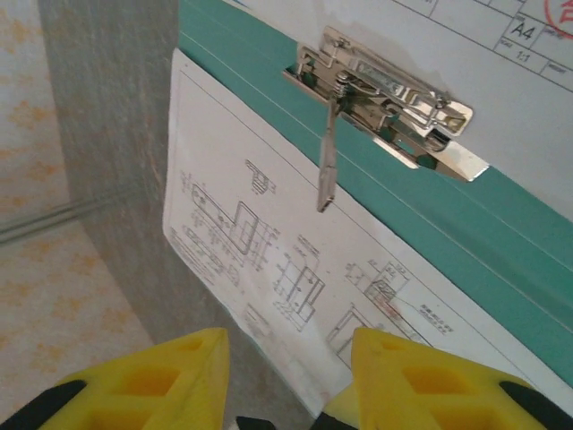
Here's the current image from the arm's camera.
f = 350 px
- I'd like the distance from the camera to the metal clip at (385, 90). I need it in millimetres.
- 140 millimetres
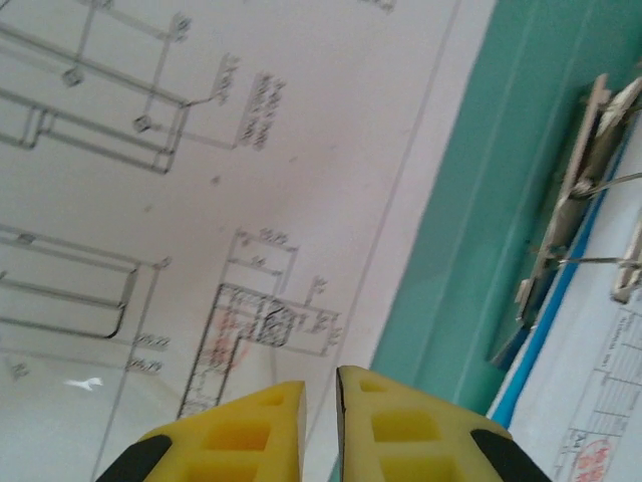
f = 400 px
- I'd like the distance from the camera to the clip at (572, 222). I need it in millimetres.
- 129 millimetres
